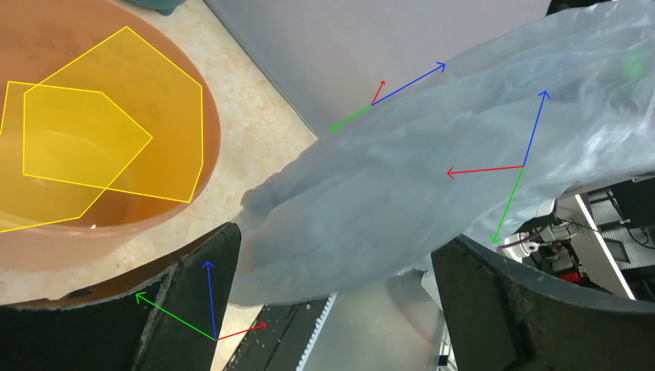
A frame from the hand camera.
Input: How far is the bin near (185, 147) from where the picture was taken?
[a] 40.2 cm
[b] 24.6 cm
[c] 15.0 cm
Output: [a]
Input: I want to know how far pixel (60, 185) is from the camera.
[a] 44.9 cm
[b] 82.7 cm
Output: [a]
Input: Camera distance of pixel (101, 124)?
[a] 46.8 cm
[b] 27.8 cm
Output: [a]
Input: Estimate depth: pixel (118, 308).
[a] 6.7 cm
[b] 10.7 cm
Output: [a]
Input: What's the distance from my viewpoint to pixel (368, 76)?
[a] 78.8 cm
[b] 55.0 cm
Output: [a]
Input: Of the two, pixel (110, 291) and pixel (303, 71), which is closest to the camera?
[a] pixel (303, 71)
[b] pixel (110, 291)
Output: [b]
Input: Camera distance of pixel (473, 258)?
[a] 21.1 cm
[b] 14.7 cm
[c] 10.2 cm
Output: [c]
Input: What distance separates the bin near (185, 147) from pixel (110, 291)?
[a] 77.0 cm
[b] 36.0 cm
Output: [b]
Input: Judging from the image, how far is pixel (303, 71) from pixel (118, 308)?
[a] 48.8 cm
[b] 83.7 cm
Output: [b]
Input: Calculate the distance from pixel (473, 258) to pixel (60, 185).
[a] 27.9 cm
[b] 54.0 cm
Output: [b]
